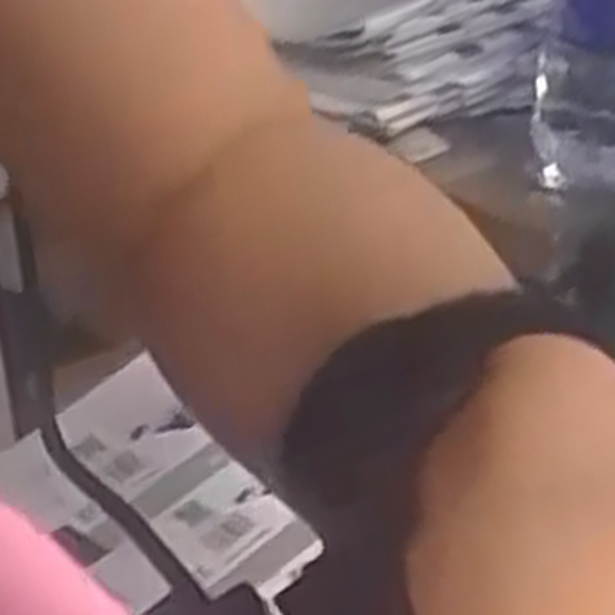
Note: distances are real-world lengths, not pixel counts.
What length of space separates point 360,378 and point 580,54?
0.445 metres

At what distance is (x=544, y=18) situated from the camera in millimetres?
686

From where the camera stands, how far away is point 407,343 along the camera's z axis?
217mm

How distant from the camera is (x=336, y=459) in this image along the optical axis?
0.706 ft

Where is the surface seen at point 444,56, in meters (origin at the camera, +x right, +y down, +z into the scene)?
(0.064, -0.117, 0.643)

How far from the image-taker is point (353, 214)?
29.5 cm

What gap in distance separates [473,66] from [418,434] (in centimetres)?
46.8

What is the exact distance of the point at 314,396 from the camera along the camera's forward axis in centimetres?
22.5

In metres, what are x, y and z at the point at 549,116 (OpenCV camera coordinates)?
(0.112, -0.088, 0.636)

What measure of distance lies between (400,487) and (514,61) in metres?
0.518

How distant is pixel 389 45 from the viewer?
0.630 metres

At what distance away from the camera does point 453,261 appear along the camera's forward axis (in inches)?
10.64

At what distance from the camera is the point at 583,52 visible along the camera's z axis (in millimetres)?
628

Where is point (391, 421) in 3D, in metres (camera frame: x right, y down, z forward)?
(0.013, 0.017, 0.207)

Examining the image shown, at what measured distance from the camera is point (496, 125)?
2.332ft
